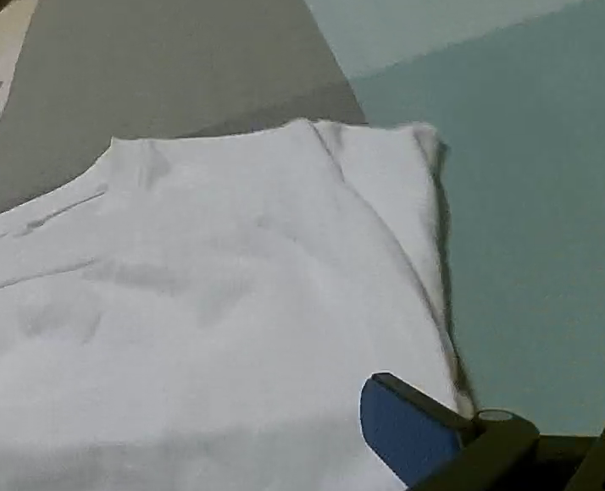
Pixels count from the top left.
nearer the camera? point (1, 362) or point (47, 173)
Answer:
Point (1, 362).
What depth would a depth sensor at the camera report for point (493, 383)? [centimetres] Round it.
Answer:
Approx. 20 centimeters.
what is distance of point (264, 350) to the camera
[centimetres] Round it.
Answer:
Approx. 22 centimeters.
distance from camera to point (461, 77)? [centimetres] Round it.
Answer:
Approx. 31 centimeters.
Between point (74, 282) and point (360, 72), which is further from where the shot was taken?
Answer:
Point (360, 72).
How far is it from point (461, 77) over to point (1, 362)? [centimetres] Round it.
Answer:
Approx. 26 centimeters.
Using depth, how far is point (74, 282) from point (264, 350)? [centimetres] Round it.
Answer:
Approx. 10 centimeters.
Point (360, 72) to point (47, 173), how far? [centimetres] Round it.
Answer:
Approx. 19 centimeters.
